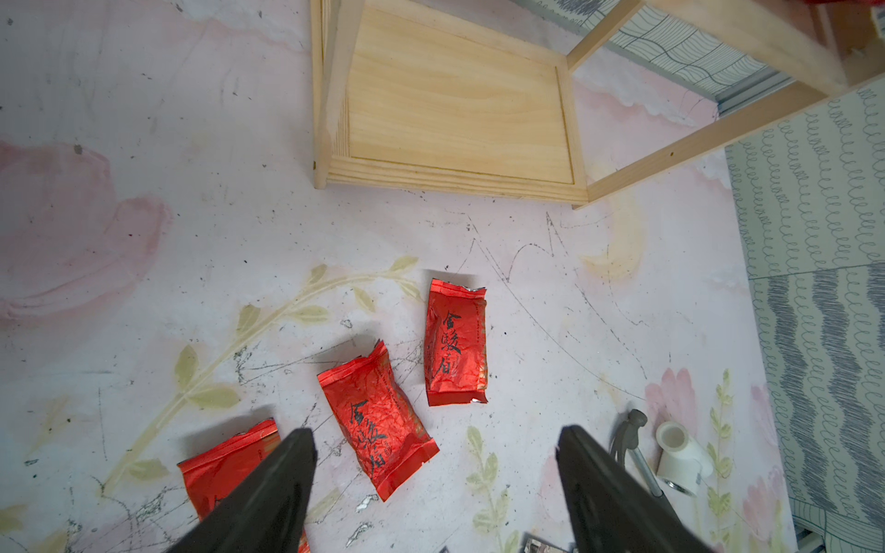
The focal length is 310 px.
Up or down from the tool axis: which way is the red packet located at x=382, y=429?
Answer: In the end effector's frame, the vertical direction toward the red packet located at x=382, y=429 is down.
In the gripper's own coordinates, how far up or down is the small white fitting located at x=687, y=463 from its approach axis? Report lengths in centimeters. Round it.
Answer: For the arm to point straight at the small white fitting located at x=687, y=463, its up/down shift in gripper coordinates is 25 centimeters down.
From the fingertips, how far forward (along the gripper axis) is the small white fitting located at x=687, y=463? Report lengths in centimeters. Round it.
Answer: That'd be 16 centimeters.
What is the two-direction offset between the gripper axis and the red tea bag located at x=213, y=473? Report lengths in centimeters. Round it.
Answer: To center the red tea bag located at x=213, y=473 on the tool axis, the gripper moves 14 centimeters left and 11 centimeters down.
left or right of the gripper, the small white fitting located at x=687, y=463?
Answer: I'm going with right.
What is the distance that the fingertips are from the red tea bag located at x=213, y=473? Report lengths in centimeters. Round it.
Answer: About 19 centimeters from the red tea bag located at x=213, y=473.
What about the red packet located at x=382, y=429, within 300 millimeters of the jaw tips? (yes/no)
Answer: yes
